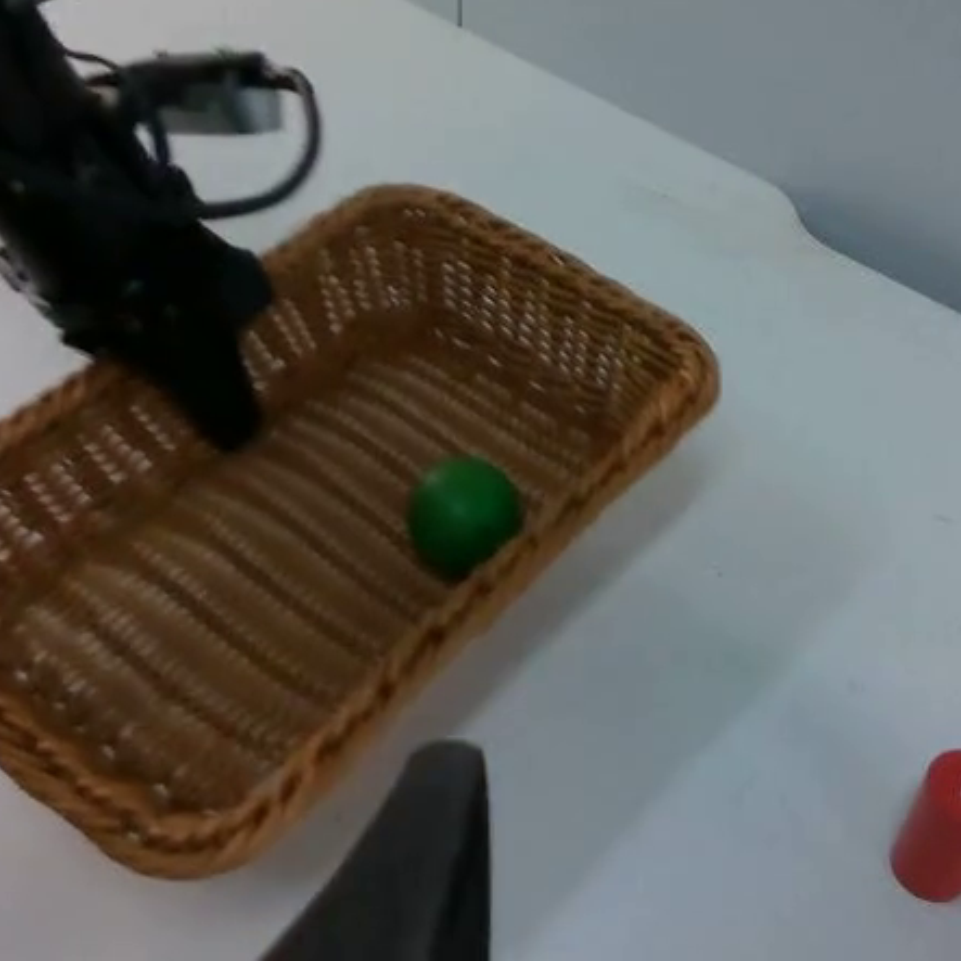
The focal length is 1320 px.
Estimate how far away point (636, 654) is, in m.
0.56
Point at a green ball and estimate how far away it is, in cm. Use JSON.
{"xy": [465, 515], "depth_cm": 53.0}
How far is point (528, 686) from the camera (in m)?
0.54
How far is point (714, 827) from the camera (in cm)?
50.4
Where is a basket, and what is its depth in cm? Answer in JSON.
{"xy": [165, 625], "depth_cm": 53.8}
